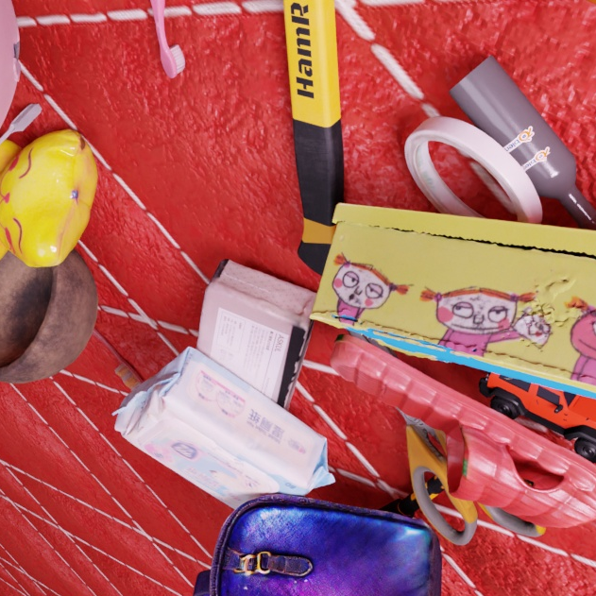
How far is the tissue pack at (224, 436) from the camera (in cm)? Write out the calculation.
Edges: (141, 382), (307, 493)
Physical span ≈ 17.6 cm
Apparent span = √((307 - 141)² + (493 - 382)²) = 200 px
Focal length ≈ 870 px
Depth = focal length × physical span / apparent span = 870 × 17.6 / 200 = 76.6 cm
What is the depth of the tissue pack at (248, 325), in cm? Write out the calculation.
Edges: (297, 285), (257, 390)
Physical span ≈ 9.9 cm
Apparent span = √((297 - 257)² + (390 - 285)²) = 112 px
Depth = focal length × physical span / apparent span = 870 × 9.9 / 112 = 76.9 cm
